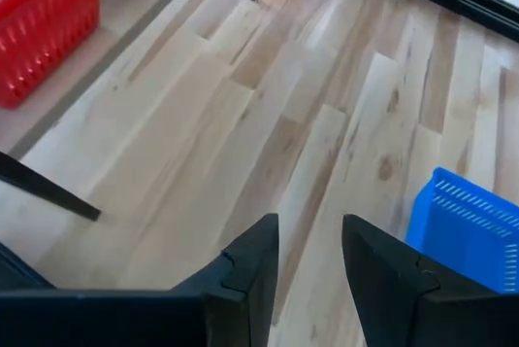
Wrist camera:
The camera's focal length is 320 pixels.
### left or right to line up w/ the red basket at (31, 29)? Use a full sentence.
Compared with the jaws, the red basket at (31, 29) is off to the left.

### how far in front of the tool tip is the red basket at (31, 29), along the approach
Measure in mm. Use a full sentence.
In the pointing direction, the distance still to close between the jaws and the red basket at (31, 29) is 85 mm.

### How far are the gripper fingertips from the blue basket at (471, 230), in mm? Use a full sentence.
From the end effector fingertips to the blue basket at (471, 230) it is 369 mm.

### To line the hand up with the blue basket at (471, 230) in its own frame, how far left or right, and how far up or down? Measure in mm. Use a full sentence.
The in-plane displacement from the gripper axis to the blue basket at (471, 230) amounts to 224 mm right and 147 mm down.

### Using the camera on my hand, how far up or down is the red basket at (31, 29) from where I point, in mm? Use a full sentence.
To bring the jaws onto the red basket at (31, 29) vertically in the wrist view, the gripper should travel 72 mm up.

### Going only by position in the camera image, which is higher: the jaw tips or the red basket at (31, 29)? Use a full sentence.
In the camera image, the red basket at (31, 29) appears higher than the jaw tips.

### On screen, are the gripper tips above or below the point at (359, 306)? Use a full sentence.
In the image, the gripper tips are above the point at (359, 306).

